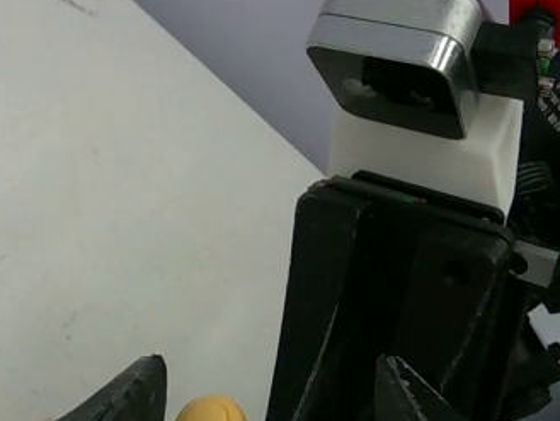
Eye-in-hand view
Question: Which of these is closer to the viewer: the spot at x=38, y=265 or the spot at x=41, y=406?
Answer: The spot at x=41, y=406 sits closer.

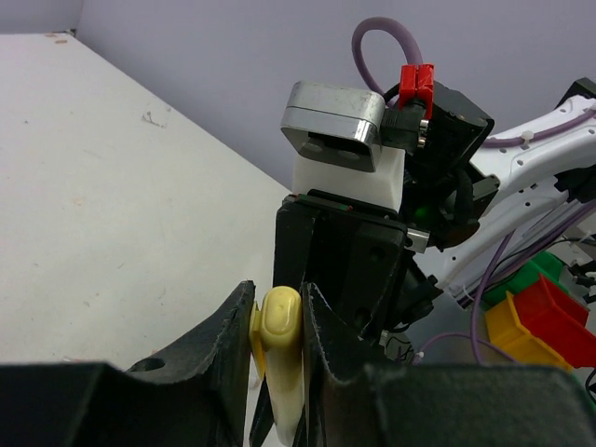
Question: Which of these is closer to the viewer: the spot at x=134, y=79 or the spot at x=248, y=261?
Answer: The spot at x=248, y=261 sits closer.

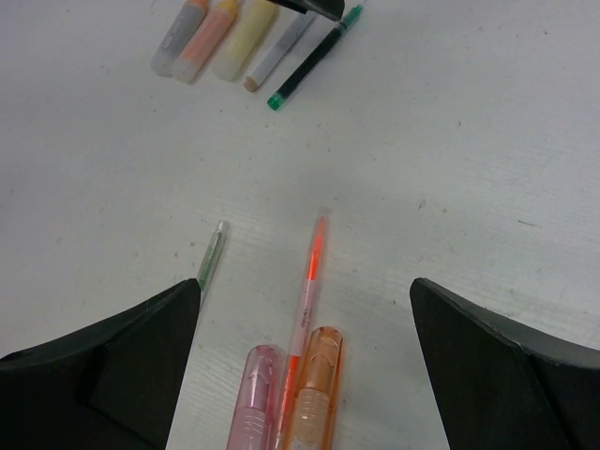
Question: Which of these is closer to the viewer: the spot at x=154, y=118 or the spot at x=555, y=292?
Answer: The spot at x=555, y=292 sits closer.

